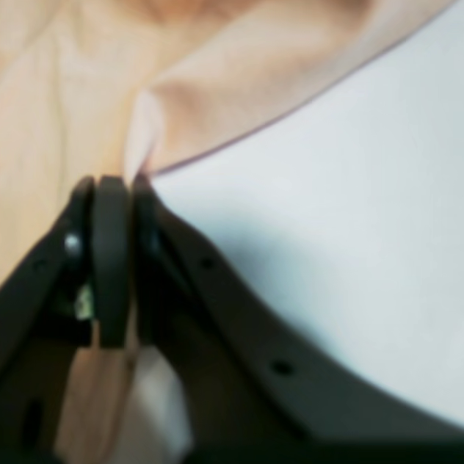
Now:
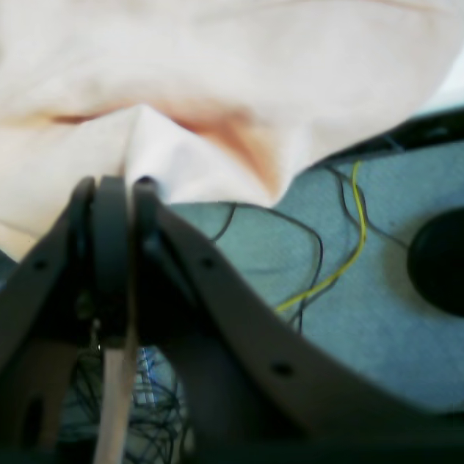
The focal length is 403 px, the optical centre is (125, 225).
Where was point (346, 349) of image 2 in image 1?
out of view
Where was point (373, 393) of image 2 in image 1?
on the gripper
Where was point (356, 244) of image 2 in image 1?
out of view
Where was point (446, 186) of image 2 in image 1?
out of view
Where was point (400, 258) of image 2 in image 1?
out of view
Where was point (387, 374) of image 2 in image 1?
out of view
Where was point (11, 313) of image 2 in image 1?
on the gripper
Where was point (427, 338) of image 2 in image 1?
out of view
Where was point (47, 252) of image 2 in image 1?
on the gripper
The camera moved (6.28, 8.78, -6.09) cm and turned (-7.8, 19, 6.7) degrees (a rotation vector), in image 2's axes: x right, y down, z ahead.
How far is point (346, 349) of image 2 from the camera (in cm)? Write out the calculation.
Match in image 1: out of view, so can't triangulate
Estimated depth: about 85.3 cm
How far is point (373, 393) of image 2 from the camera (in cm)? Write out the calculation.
Match in image 1: it moves with the camera, so can't triangulate
Estimated depth: about 5.4 cm
